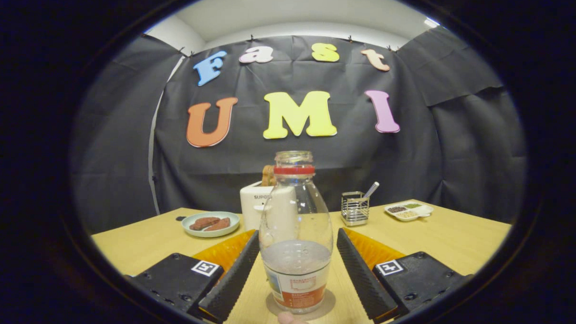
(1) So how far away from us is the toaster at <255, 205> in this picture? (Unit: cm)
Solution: 31.5cm or so.
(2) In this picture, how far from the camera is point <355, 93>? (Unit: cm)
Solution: Roughly 70.8cm from the viewpoint.
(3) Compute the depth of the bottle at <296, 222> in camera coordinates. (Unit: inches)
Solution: Approximately 4.1in.
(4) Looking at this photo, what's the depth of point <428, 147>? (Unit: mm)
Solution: I'd estimate 641mm.
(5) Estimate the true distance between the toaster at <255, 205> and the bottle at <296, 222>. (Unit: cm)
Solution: 23.1cm or so.
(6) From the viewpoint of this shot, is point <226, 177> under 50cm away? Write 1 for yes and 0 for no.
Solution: 0
